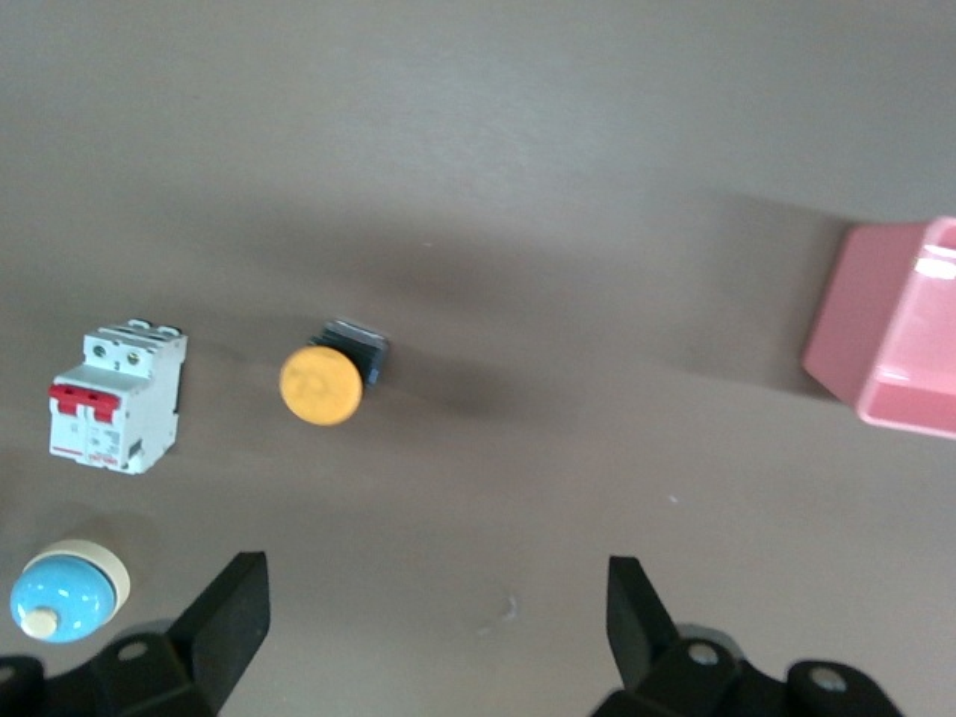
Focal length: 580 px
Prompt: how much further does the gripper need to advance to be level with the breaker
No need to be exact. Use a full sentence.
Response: Along where the gripper points, the separation between its tips and the breaker is 0.13 metres.

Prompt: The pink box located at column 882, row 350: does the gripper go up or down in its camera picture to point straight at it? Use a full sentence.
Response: In the camera picture, the jaws need to travel toward the pink box by going up.

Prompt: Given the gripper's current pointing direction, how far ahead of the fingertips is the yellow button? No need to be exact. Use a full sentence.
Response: Measured along the approach axis, the fingertips are short of the yellow button by 0.12 metres.

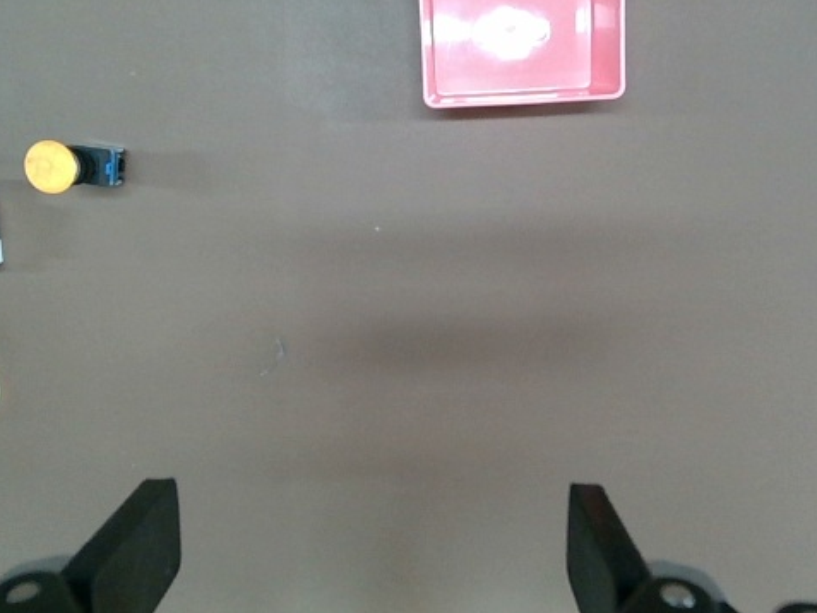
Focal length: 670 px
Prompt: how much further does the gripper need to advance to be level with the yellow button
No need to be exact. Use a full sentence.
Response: Along where the gripper points, the separation between its tips and the yellow button is 0.33 metres.

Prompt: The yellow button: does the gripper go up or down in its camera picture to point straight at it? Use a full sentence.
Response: In the camera picture, the jaws need to travel toward the yellow button by going up.

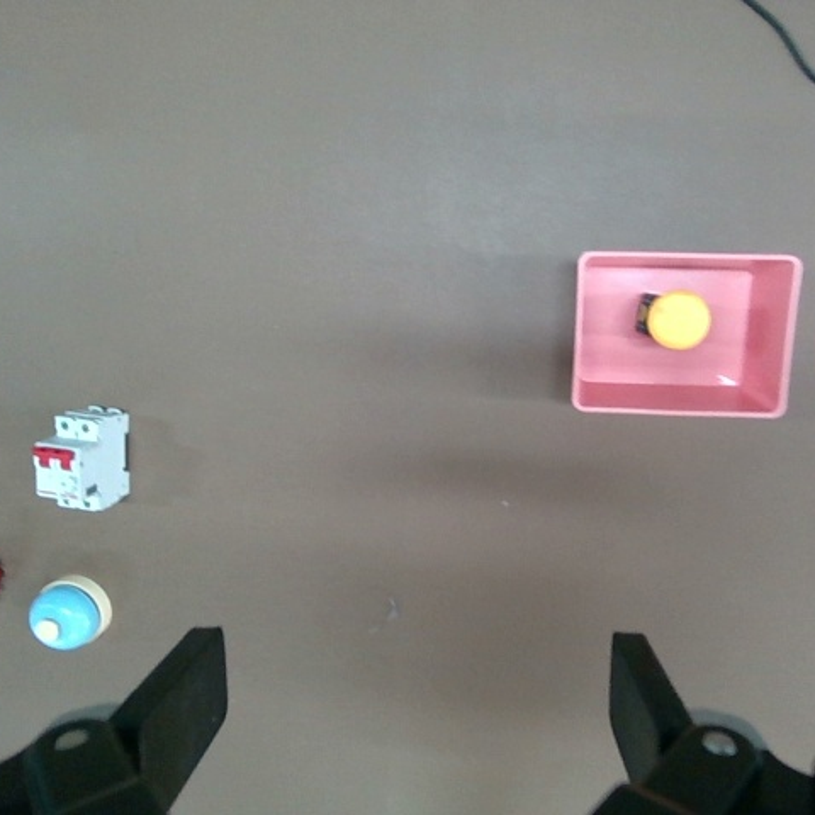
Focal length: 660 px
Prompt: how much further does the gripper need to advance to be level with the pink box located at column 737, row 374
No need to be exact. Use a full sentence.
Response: Along where the gripper points, the separation between its tips and the pink box is 0.36 metres.

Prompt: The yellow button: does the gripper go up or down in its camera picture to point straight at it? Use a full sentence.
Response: In the camera picture, the jaws need to travel toward the yellow button by going up.

